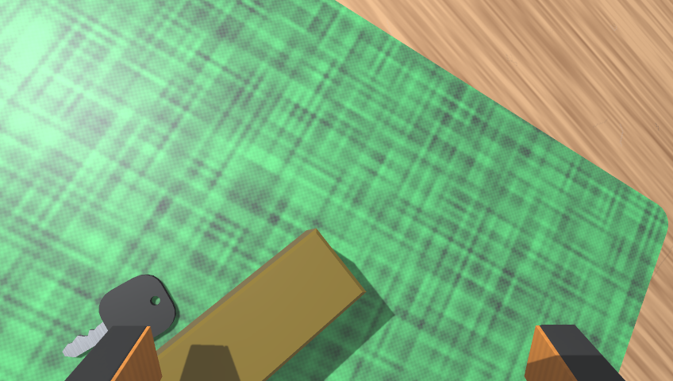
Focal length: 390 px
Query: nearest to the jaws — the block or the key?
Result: the block
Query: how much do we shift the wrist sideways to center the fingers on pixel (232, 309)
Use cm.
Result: 3.9cm left
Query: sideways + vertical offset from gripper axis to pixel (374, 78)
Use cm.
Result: 1.7cm right, 6.1cm up
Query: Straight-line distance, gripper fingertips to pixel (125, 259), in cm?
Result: roughly 11.3cm
